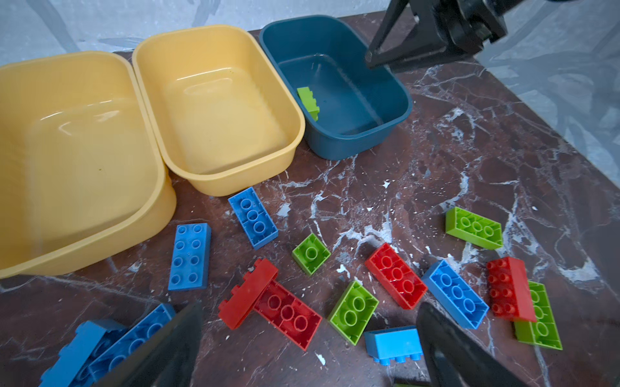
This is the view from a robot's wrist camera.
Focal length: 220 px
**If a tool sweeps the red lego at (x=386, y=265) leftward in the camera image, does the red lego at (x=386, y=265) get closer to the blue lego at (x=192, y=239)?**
yes

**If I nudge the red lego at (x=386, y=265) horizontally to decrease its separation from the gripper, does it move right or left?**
left

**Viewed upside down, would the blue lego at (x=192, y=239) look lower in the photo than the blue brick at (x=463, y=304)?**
yes

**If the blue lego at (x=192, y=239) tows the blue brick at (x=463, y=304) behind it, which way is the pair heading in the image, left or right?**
left

